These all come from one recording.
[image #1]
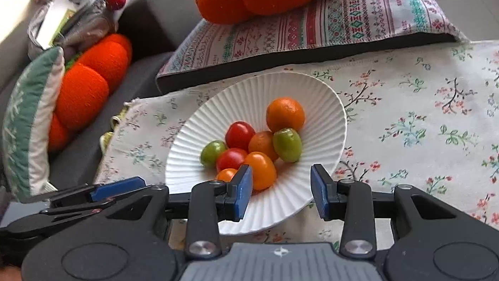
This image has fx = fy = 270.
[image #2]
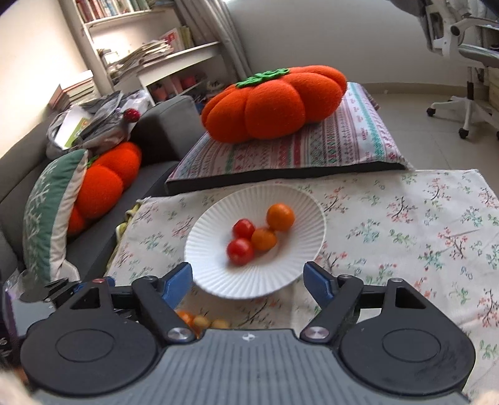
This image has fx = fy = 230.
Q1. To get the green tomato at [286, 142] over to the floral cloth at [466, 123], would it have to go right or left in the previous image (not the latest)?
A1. right

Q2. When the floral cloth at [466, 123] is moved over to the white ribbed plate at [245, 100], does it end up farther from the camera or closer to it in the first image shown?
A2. farther

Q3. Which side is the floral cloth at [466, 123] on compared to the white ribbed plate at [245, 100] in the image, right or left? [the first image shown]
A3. right

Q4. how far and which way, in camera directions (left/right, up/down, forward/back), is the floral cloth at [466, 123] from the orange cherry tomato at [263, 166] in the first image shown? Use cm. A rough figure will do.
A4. right: 22; up: 4; back: 2

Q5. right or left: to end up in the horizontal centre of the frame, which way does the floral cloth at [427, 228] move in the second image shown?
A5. left

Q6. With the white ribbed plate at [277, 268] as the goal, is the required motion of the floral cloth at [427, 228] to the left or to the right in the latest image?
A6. left

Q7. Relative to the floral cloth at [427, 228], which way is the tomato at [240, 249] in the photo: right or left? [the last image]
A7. left

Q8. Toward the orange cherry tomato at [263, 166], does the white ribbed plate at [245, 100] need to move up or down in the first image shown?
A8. down

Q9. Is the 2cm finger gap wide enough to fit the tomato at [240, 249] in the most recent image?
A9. No

